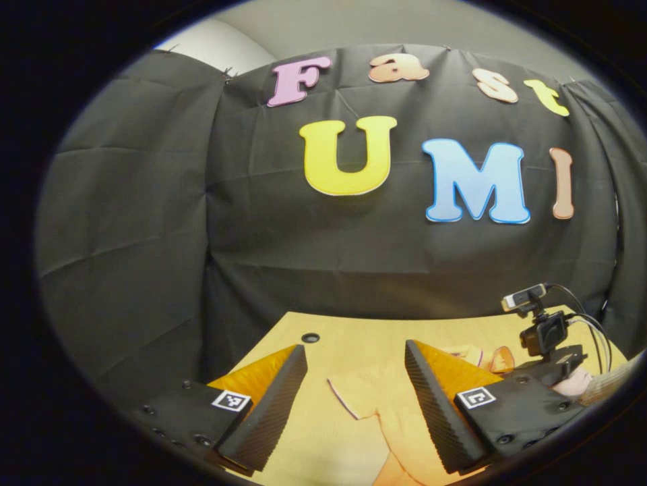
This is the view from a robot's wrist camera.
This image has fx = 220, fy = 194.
Which is farther out, point (516, 174) or point (514, 342)?
Answer:
Point (516, 174)
depth from camera for point (395, 307)
Answer:
28.2 in
which of point (412, 401) and point (200, 136) does the camera see from farther away
Answer:
Point (200, 136)
